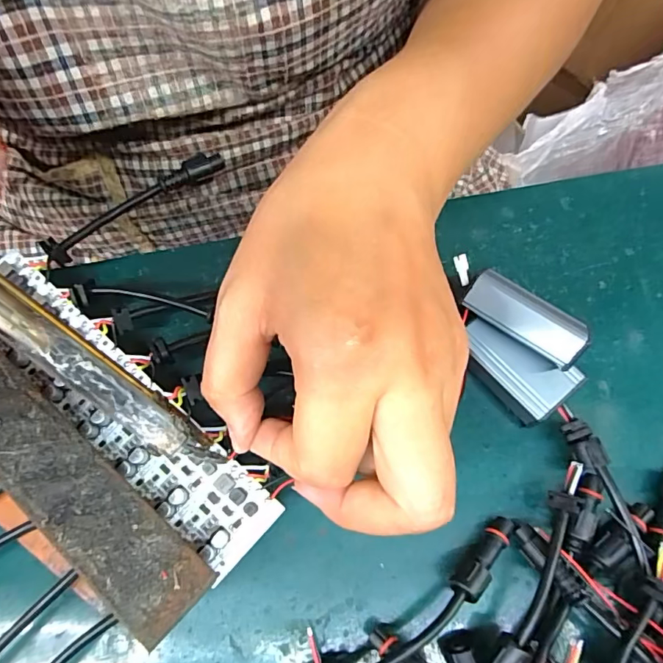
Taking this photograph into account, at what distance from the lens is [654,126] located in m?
0.571

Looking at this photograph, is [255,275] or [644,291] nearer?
[255,275]

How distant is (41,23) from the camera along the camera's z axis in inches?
7.94

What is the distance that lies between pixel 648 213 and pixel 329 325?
20.8 centimetres

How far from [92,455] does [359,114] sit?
0.513ft

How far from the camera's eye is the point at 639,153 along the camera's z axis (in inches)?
23.19

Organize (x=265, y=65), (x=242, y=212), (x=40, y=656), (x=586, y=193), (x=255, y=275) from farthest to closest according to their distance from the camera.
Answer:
(x=242, y=212) > (x=586, y=193) > (x=265, y=65) > (x=40, y=656) > (x=255, y=275)

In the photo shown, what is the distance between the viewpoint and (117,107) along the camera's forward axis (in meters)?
0.228

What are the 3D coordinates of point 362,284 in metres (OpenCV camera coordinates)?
(0.008, -0.012, 0.142)

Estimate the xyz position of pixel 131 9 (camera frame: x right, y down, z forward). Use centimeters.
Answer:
(-8.2, -12.8, 20.3)

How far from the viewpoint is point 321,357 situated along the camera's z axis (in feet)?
0.436

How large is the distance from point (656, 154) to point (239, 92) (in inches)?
20.73

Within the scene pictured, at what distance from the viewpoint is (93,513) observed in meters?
0.159

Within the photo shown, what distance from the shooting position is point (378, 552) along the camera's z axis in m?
0.197

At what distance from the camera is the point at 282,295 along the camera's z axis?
0.474 feet

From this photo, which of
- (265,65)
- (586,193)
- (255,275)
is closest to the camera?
(255,275)

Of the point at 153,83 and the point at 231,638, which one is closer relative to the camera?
the point at 231,638

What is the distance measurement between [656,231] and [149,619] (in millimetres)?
281

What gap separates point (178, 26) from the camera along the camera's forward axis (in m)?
0.203

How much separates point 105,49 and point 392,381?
0.195m

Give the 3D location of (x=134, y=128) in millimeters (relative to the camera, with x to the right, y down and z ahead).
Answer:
(-107, -107, 263)

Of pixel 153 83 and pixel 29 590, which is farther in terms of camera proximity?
pixel 153 83

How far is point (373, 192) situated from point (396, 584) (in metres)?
0.155
